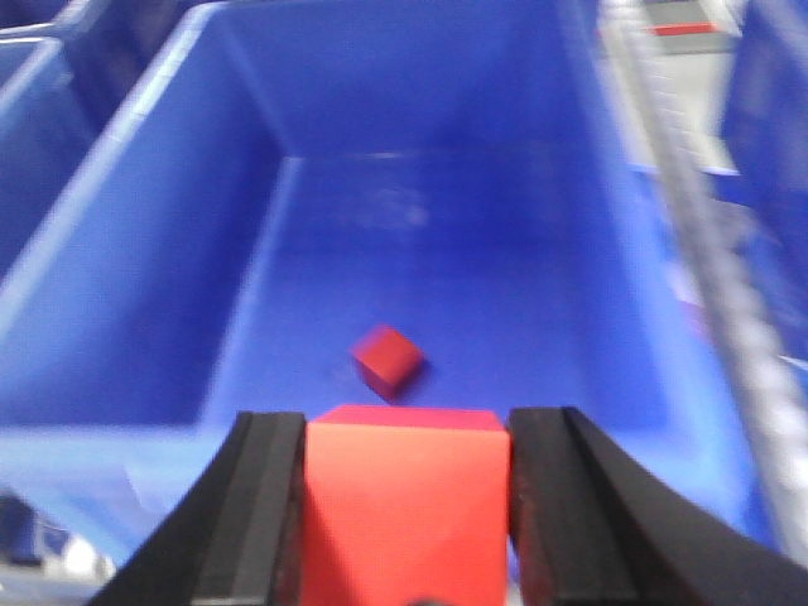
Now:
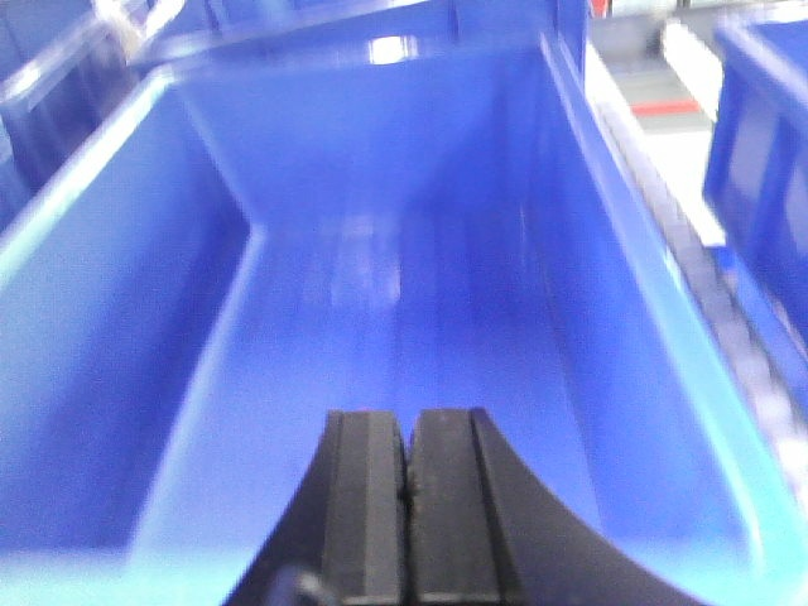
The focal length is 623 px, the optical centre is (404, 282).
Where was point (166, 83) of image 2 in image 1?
[210, 14]
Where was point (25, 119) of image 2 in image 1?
[78, 42]
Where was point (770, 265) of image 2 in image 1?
[772, 201]
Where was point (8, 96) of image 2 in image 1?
[64, 21]
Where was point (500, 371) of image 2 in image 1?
[516, 292]
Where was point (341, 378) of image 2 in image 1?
[372, 294]
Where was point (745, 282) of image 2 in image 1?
[748, 215]
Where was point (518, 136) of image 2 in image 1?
[542, 71]
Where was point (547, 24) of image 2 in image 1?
out of view
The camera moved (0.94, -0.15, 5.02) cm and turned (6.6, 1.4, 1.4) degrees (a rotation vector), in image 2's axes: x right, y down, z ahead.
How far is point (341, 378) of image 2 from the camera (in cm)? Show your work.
Same point in image 1: (372, 294)
Lens distortion: small
With the camera's turn undone = (372, 294) rotated by (-6.6, -1.4, -1.4) degrees = (358, 367)
Parallax in x = 358 - 341 = 17 px
Pixels from centre = 358 - 404 = -46 px
Depth = (focal length * move right - pixels from centre * move ahead) / parallax = (623 * 0.94 - (-46) * 5.02) / 17 = (585.62 - (-230.92)) / 17 = 816.54 / 17 = 48.0 cm
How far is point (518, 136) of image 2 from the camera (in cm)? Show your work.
Same point in image 1: (542, 71)
Lens distortion: small
With the camera's turn undone = (542, 71) rotated by (-6.6, -1.4, -1.4) degrees = (518, 146)
Parallax in y = 146 - 136 = 10 px
Pixels from centre = 146 - 282 = -136 px
Depth = (focal length * move down - pixels from centre * move ahead) / parallax = (623 * (-0.15) - (-136) * 5.02) / 10 = (-93.45 - (-682.72)) / 10 = 589.27 / 10 = 58.9 cm
